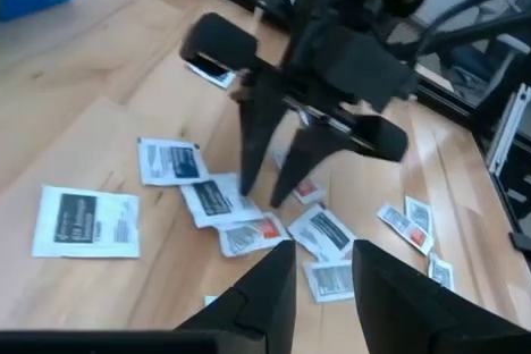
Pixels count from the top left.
Measured against the claw, the white packet located at column 87, row 227 lies left.
To be level with the white packet located at column 87, row 227, the gripper must still advance 4.3 inches.
